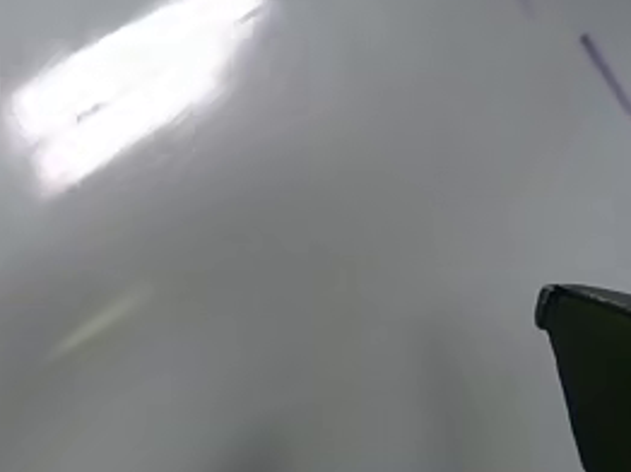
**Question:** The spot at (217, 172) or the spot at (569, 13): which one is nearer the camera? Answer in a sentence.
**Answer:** Comparing how far the spot at (217, 172) and the spot at (569, 13) are from the camera, the nearer is the spot at (217, 172).

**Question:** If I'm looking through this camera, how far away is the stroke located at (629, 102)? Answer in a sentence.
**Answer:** From the look of it, the stroke located at (629, 102) is 19.8 cm from the camera.

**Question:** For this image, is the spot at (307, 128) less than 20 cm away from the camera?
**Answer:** yes

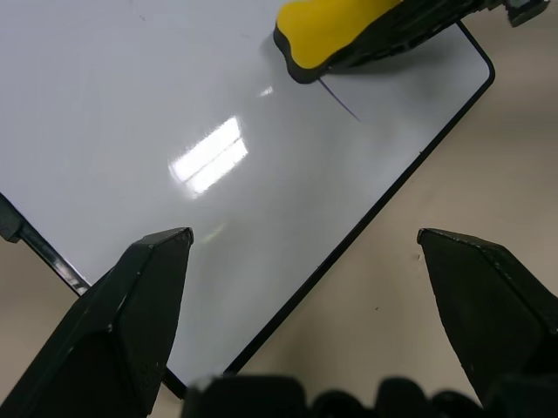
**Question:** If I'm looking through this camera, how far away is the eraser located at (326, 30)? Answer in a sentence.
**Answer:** From the look of it, the eraser located at (326, 30) is 15.0 cm from the camera.

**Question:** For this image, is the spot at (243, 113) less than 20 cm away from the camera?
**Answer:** yes

